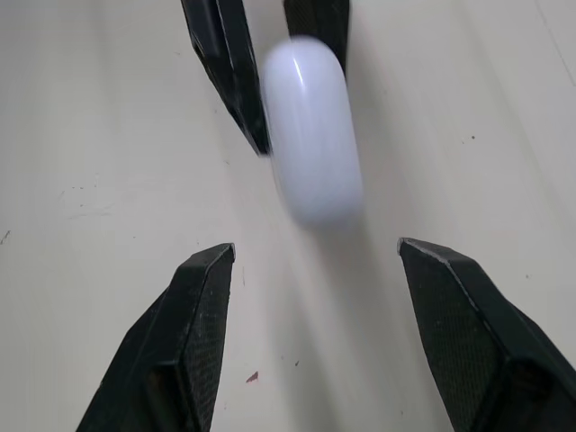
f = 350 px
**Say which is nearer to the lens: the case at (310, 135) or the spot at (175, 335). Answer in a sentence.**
That would be the spot at (175, 335).

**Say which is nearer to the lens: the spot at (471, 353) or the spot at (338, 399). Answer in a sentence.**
That would be the spot at (471, 353).

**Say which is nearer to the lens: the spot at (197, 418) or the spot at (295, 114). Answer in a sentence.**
That would be the spot at (197, 418).

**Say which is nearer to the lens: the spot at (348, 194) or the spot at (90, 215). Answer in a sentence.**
That would be the spot at (348, 194).

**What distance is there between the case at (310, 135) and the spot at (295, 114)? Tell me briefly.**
Roughly 0.3 inches in a straight line.

